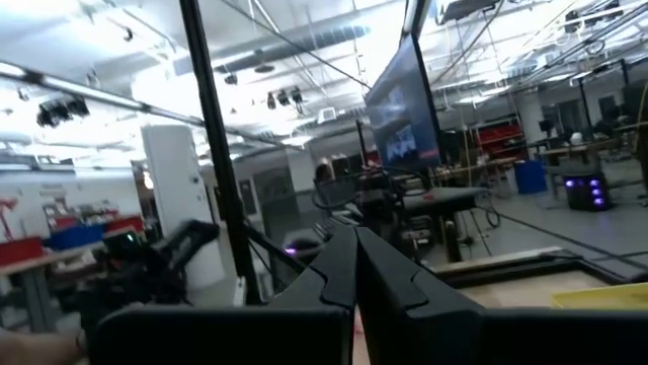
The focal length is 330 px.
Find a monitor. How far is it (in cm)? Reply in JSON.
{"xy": [399, 101], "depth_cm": 124.1}
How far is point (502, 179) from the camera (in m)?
5.284
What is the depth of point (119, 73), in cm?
370.4
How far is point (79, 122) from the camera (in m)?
4.143
